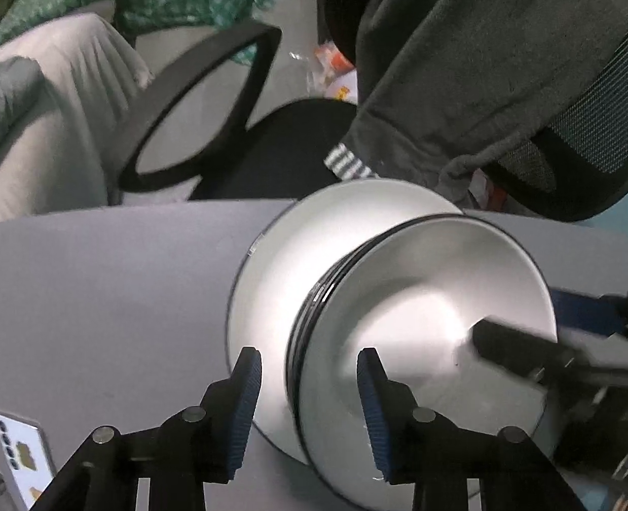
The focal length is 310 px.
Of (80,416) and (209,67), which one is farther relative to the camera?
(209,67)

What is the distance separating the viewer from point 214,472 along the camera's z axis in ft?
0.21

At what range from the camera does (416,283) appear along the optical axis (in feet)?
0.42

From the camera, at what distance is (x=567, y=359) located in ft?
0.23

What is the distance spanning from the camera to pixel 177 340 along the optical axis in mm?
184

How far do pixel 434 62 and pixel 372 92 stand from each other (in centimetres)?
10.5

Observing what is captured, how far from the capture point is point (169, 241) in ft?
0.63

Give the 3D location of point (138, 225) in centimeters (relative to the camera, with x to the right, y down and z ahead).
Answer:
(-12.1, -2.3, 19.0)

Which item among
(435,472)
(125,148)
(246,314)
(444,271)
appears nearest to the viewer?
(435,472)

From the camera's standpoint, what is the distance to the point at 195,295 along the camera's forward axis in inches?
7.46

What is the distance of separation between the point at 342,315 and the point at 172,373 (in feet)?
0.43

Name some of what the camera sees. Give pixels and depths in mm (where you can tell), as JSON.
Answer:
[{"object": "white round plate", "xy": [273, 288], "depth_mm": 153}, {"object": "white phone", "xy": [22, 455]}]

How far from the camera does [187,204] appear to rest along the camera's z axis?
197 millimetres

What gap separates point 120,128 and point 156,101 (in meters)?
0.05

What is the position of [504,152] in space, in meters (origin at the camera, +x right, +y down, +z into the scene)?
(0.252, -0.140, 0.340)

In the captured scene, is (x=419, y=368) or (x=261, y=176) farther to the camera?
(x=261, y=176)

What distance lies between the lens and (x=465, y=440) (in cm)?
6.5

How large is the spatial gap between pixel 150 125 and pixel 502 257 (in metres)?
0.31
